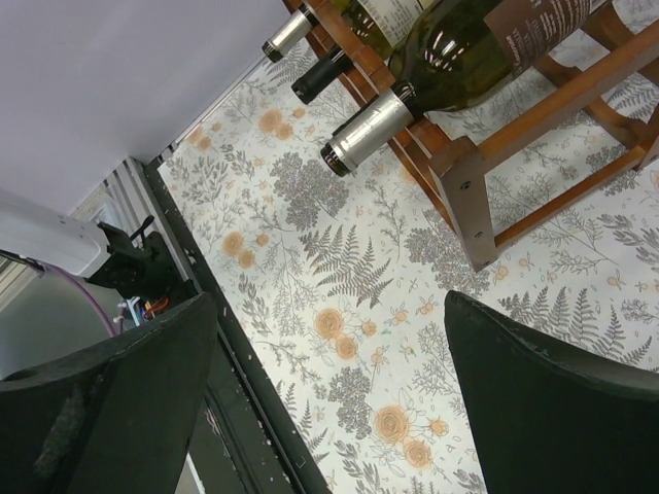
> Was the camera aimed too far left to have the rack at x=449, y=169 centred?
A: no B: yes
B: yes
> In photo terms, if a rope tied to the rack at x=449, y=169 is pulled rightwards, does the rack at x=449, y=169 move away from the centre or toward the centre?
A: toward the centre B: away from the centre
B: away from the centre
